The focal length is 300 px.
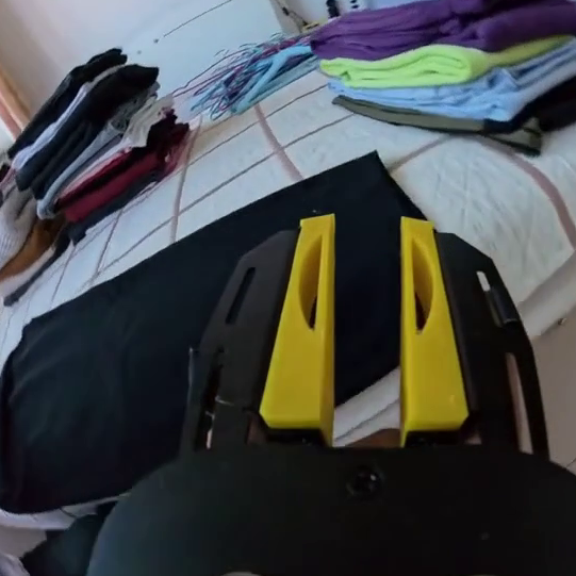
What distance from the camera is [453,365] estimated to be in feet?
0.21

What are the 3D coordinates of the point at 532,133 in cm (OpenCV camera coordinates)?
(20.9, -13.7, 17.8)

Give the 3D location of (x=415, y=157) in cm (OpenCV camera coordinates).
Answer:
(12.4, -13.3, 26.2)

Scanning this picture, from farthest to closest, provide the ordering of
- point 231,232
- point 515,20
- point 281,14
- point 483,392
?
point 281,14, point 231,232, point 515,20, point 483,392

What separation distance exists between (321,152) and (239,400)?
348mm

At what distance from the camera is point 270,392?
7.0 centimetres

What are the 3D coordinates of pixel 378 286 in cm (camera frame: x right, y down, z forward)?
(6.6, 0.0, 21.2)

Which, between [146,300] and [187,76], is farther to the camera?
[187,76]

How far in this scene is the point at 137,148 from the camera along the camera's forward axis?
53.7cm

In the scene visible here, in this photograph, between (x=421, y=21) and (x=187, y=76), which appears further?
(x=187, y=76)

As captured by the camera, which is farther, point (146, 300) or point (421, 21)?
point (146, 300)

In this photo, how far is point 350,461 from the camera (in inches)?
1.97

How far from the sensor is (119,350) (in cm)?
30.9

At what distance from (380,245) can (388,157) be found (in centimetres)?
12.4

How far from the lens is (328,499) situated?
0.151ft

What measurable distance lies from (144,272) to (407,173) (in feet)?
1.09

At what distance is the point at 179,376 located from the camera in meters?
0.26

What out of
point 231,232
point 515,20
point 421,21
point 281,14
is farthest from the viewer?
point 281,14

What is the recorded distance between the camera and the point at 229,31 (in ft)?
5.14

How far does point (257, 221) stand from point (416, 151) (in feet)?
0.60

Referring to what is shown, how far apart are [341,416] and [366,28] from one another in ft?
1.32

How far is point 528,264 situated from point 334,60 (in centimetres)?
41.2

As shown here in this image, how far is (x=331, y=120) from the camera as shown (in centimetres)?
41.3
